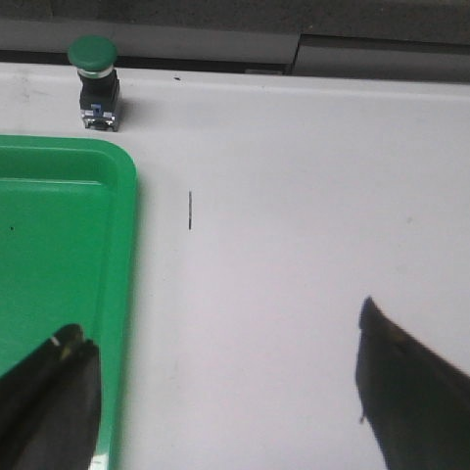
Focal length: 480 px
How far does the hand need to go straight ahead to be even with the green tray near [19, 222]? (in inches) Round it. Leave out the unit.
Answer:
10
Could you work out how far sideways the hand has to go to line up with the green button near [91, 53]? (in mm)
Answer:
102 to the left
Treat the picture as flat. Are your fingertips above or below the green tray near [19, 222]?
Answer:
below
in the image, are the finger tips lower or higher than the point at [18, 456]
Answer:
higher
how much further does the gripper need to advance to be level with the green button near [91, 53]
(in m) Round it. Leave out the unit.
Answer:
0.30
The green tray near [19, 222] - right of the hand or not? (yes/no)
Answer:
no
